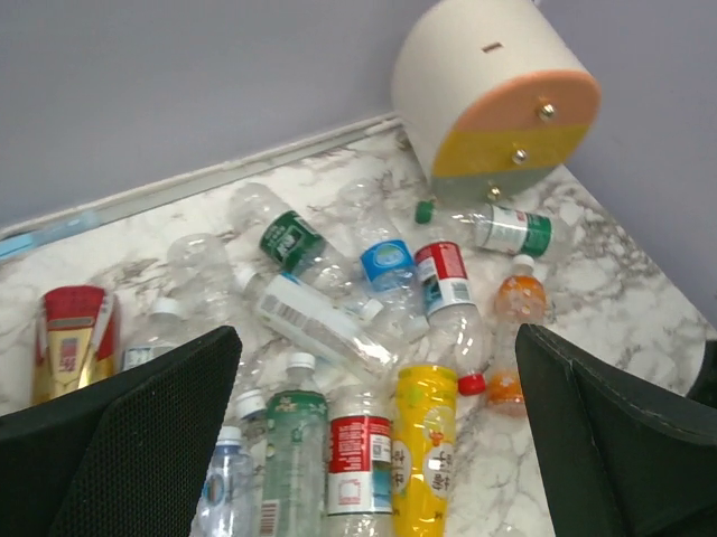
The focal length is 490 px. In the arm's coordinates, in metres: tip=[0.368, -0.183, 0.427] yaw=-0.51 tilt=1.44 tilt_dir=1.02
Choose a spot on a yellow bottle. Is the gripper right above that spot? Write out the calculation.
Yellow bottle: at (426, 388)
Where the gripper would land: (288, 494)
Gap right in the image: about 0.132 m
Gap up in the image: about 0.107 m
Image right, in the arm's axes = (cos(yaw), sin(yaw)) = (cos(-0.51), sin(-0.51)) = (0.873, -0.488)
Image up, in the arm's axes = (-sin(yaw), cos(yaw)) = (0.488, 0.873)
Move = gap right * image right + gap up * image up = 0.132 * (0.873, -0.488) + 0.107 * (0.488, 0.873) = (0.167, 0.029) m
New position = tip + move = (0.368, -0.183) + (0.167, 0.029) = (0.535, -0.154) m
Length of the move = sqrt(0.167^2 + 0.029^2) = 0.169 m
Lined up (within 0.02 m)? 0.169 >= 0.02, so no
